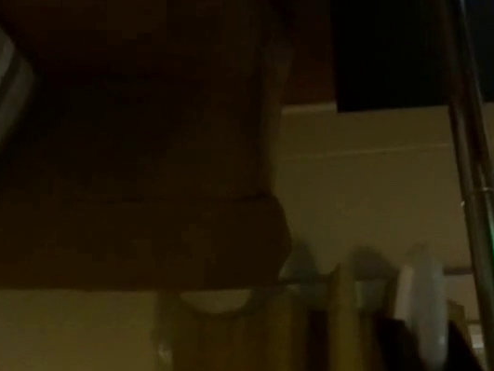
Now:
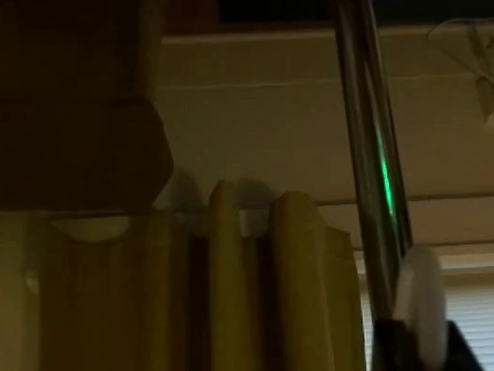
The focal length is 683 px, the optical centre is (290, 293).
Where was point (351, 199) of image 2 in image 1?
[468, 269]
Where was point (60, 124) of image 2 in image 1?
[192, 220]
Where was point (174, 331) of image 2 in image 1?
out of view
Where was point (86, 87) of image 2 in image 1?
[215, 186]
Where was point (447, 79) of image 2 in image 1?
out of view
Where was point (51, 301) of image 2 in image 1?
out of view
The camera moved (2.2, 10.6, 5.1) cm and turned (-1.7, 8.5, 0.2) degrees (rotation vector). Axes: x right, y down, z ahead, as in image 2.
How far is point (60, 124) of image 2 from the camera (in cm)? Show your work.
In image 1: (192, 220)
Lens distortion: small
Corrected for the turn = (192, 220) rotated by (1.7, -8.5, -0.2) degrees = (85, 197)
Shift in y = 197 - 124 = 73 px
Pixels from centre = 197 - 293 = -96 px
Depth = (focal length * move down - pixels from centre * move ahead) / shift = (683 * 10.6 - (-96) * 5.1) / 73 = (7239.8 - (-489.6)) / 73 = 7729.4 / 73 = 105.9 cm
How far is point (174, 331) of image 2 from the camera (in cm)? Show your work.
In image 1: out of view, so can't triangulate
Estimated depth ≈ 124.3 cm
